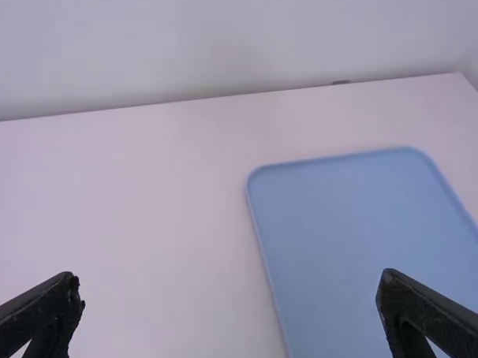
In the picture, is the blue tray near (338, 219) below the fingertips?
No.
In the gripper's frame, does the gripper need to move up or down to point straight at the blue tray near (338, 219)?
Go down.
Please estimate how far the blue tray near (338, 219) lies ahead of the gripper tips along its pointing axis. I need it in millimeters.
About 248mm along the axis.
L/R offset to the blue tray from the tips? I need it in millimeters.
Estimate: 136mm to the right.
